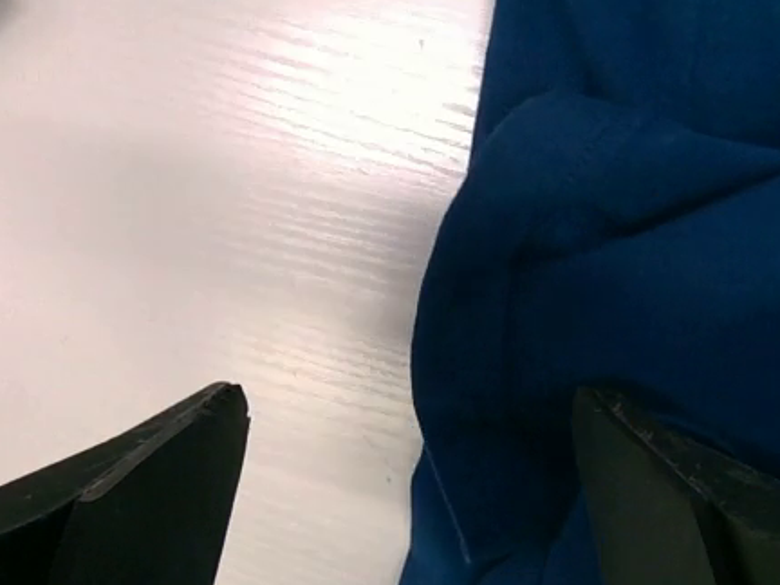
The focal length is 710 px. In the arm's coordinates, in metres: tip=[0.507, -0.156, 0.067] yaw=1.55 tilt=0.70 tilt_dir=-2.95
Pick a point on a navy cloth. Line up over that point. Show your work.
Navy cloth: pixel (726, 212)
Where the gripper would land: (414, 386)
Error right in the image ≈ 0.062 m
Error up in the image ≈ 0.039 m
Image right, in the arm's axes = (cos(yaw), sin(yaw)) = (cos(1.55), sin(1.55)) = (0.021, 1.000)
Image up, in the arm's axes = (-sin(yaw), cos(yaw)) = (-1.000, 0.021)
Move = error right × image right + error up × image up = 0.062 × (0.021, 1.000) + 0.039 × (-1.000, 0.021) = (-0.038, 0.063) m
Goal = tip + move = (0.507, -0.156) + (-0.038, 0.063) = (0.469, -0.093) m
Distance to move = √((-0.038)² + 0.063²) = 0.074 m
Lined up before the move (within 0.02 m)? 0.074 ≥ 0.02, so no
